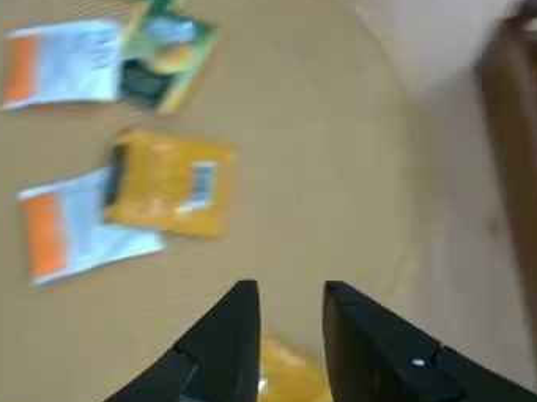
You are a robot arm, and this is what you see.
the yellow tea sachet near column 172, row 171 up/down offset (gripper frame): down by 1.1 inches
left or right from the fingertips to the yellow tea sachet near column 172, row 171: left
